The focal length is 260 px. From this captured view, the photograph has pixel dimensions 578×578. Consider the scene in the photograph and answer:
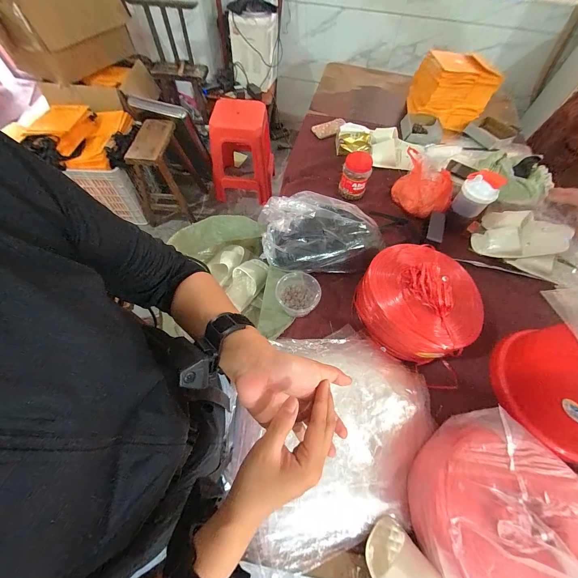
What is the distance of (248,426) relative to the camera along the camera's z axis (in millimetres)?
535

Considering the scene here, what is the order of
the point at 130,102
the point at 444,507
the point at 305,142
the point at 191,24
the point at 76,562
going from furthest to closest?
the point at 191,24, the point at 130,102, the point at 305,142, the point at 444,507, the point at 76,562

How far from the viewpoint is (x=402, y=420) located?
557mm

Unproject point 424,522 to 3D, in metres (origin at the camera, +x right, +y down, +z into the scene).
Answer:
(0.237, 0.407, 0.446)

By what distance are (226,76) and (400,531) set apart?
2.139 m

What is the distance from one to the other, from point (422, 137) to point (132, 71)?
160.2 centimetres

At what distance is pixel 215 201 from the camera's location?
1719mm

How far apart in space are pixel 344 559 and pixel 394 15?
227.7 centimetres

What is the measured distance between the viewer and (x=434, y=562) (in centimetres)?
43.8

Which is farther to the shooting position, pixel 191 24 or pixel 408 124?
pixel 191 24

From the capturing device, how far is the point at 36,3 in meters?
1.094

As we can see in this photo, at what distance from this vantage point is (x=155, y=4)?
1250 millimetres

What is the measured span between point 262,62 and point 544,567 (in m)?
2.075

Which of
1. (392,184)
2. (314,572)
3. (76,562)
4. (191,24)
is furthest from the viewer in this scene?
(191,24)

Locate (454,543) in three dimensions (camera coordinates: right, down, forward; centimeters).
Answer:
(25.3, 38.9, 39.1)

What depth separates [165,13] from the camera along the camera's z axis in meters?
1.272

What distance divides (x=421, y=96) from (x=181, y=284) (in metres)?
1.346

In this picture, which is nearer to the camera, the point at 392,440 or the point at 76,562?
the point at 76,562

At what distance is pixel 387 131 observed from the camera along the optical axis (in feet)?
3.208

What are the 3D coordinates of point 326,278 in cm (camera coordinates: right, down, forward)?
(11.0, -3.1, 75.7)

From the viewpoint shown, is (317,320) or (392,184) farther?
(392,184)

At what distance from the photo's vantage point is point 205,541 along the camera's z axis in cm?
22.2

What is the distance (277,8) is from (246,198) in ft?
3.176
